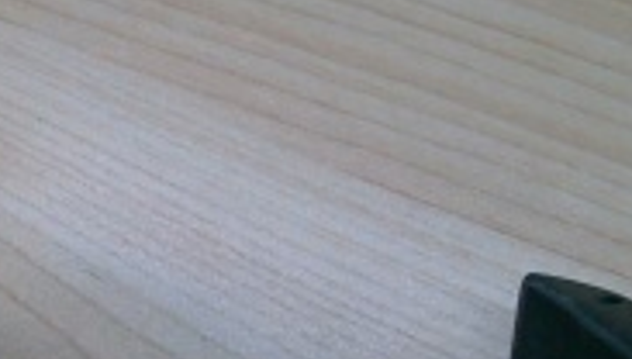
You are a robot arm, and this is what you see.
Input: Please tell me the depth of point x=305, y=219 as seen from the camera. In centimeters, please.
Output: Its depth is about 12.5 cm.
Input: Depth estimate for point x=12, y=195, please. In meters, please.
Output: That's 0.119 m.
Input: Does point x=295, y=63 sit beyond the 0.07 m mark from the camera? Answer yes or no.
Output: Yes
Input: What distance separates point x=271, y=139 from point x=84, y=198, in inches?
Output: About 1.3 in, straight-line.
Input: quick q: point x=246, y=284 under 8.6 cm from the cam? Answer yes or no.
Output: No
